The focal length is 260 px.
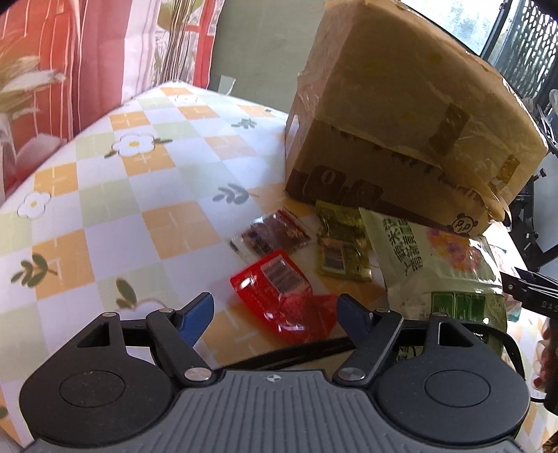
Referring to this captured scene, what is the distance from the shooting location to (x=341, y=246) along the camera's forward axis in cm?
24.7

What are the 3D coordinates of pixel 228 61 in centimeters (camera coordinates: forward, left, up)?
(111.5, 24.4, 91.0)

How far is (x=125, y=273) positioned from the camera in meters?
0.169

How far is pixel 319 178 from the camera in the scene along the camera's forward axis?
25.2cm

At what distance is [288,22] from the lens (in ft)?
3.167

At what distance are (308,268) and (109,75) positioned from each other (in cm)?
41.6

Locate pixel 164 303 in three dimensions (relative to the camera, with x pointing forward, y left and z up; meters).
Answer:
(0.166, 0.077, -0.046)

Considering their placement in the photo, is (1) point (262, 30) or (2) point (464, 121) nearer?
(2) point (464, 121)

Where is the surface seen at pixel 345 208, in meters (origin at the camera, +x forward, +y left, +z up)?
(0.273, -0.076, 0.030)

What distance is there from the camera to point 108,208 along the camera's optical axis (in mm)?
199

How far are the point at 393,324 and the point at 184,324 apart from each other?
0.083 meters

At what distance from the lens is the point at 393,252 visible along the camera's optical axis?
0.579ft

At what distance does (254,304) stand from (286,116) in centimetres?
37.3

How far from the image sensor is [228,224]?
0.230 m

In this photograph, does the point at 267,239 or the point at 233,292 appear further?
the point at 267,239

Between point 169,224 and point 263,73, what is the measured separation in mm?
1275

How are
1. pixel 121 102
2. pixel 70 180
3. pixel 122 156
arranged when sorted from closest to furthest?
pixel 70 180, pixel 122 156, pixel 121 102

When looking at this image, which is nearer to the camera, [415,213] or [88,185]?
[88,185]

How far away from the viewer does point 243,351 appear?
0.530 feet

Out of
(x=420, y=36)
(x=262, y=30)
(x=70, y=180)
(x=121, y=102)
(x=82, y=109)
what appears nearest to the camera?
(x=420, y=36)

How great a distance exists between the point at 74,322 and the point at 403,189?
31.5 cm

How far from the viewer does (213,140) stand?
1.029 feet

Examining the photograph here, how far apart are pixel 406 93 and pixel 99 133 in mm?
350
